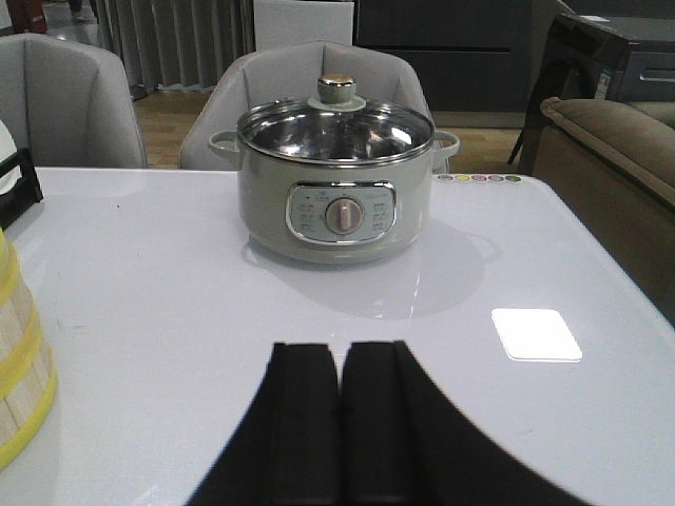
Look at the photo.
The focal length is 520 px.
Report the depth value at the spot at (x=297, y=82). Measure in metres. Answer in JSON.
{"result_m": 0.970}
Please identify which of the spot at (x=126, y=373) and the spot at (x=317, y=451) is nearest the camera. Answer in JSON.
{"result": "spot at (x=317, y=451)"}
From the spot at (x=70, y=115), how far is the spot at (x=662, y=415)? Measure in metres. Answer in JSON.
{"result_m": 0.967}
